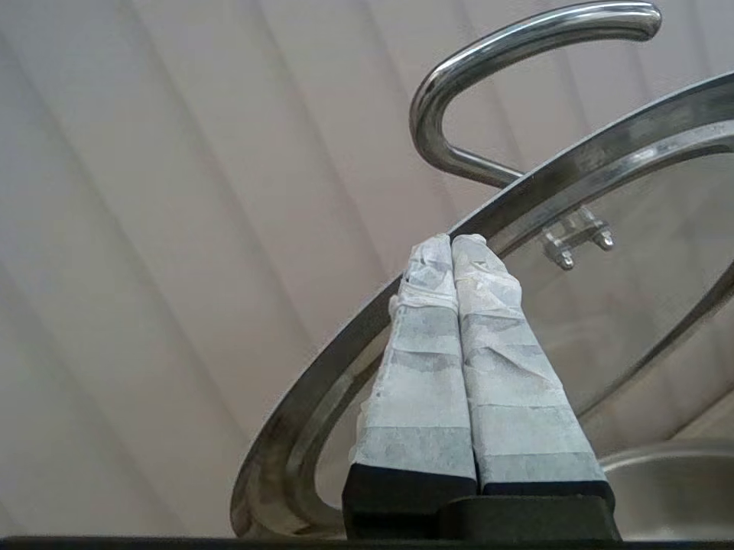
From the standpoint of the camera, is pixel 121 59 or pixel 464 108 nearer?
pixel 121 59

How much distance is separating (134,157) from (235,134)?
63 mm

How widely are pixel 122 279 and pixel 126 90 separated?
118 millimetres

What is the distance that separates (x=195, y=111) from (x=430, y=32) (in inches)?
6.72

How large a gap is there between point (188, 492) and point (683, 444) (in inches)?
14.24

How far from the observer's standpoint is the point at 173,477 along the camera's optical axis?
1.188 ft

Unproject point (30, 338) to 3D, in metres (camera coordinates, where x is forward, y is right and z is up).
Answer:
(0.325, -0.210, -0.040)

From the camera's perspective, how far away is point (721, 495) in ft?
1.069

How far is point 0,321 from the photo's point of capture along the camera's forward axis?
320mm

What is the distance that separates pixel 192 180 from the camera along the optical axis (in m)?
0.332

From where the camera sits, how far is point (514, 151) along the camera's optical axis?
0.382m

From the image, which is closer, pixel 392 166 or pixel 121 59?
pixel 121 59

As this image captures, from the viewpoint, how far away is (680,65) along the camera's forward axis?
1.324 ft

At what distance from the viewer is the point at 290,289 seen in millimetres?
361

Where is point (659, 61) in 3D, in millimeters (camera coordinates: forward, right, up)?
(397, 249, 182)

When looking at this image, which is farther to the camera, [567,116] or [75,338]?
[567,116]

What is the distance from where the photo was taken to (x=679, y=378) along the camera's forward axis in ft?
1.465

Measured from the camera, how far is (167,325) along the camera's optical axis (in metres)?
0.345

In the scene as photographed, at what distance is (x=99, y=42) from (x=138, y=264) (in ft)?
0.441

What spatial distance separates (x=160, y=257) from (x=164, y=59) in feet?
0.404

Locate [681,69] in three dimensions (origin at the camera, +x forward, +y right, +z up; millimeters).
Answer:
(405, 274, 180)
